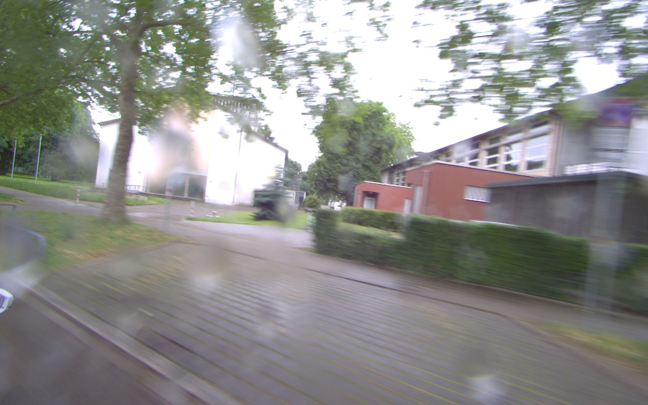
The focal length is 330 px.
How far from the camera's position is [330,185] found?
39747 millimetres

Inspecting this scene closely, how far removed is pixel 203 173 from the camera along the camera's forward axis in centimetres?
4603

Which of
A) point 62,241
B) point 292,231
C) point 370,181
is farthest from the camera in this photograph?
point 370,181

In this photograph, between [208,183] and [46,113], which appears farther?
[208,183]

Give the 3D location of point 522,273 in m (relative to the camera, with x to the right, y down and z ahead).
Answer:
(4.55, 1.38, 7.67)

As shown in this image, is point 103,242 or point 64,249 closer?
point 64,249

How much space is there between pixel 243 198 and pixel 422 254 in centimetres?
4812

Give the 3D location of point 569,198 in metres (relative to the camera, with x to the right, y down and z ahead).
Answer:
(6.79, -0.36, 9.25)

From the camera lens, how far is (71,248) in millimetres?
6795

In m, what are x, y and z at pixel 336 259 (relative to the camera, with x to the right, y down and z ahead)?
(0.34, 1.35, 9.83)

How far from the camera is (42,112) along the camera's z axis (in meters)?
21.7

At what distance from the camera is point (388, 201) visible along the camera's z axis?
3320cm

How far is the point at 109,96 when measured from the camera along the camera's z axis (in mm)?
16750

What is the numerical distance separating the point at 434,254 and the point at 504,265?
162cm

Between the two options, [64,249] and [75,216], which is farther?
[75,216]

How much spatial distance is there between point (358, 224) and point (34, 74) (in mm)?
19348

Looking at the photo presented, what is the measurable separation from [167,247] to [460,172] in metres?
14.6

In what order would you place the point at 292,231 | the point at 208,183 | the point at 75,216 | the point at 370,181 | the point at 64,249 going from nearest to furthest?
the point at 64,249
the point at 75,216
the point at 292,231
the point at 370,181
the point at 208,183

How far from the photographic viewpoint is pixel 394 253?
30.5ft

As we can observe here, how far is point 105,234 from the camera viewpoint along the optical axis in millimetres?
9096

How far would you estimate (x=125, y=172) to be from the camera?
35.1 feet

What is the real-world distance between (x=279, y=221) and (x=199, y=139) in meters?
30.5

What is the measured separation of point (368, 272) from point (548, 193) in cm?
619
